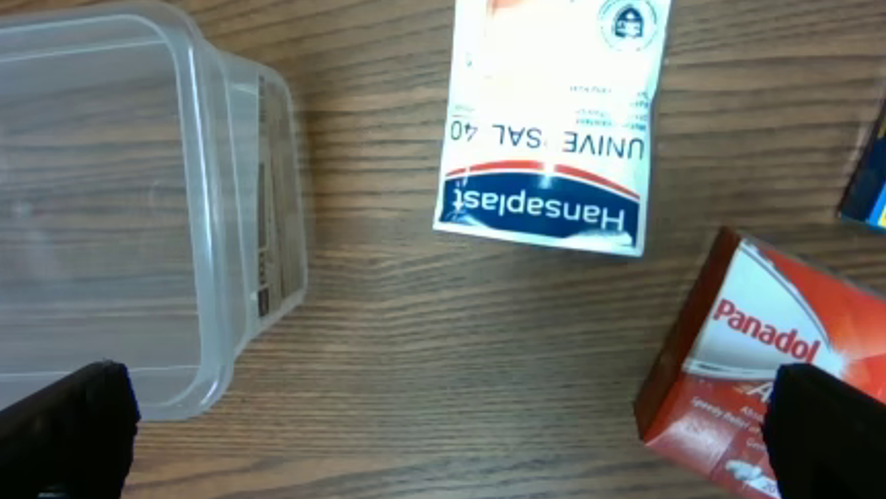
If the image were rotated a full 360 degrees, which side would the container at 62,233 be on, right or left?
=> left
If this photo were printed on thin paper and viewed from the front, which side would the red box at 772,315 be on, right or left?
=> right
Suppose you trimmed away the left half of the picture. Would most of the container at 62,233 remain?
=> no
